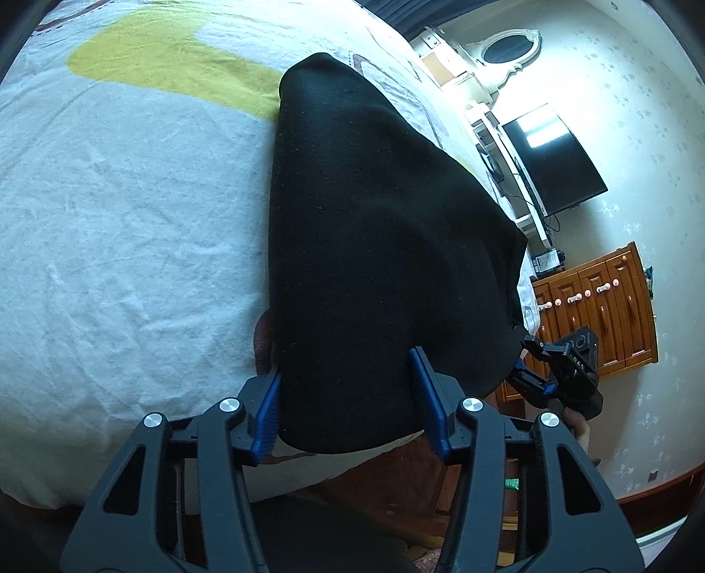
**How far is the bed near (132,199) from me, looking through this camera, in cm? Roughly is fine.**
About 8 cm.

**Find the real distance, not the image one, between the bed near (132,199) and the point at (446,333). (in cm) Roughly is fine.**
Approximately 17 cm.

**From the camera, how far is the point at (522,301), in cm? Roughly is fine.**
Estimated at 49 cm.

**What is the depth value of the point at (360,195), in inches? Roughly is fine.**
Looks like 5 in.

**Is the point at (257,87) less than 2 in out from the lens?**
No

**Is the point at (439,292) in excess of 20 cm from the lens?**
No

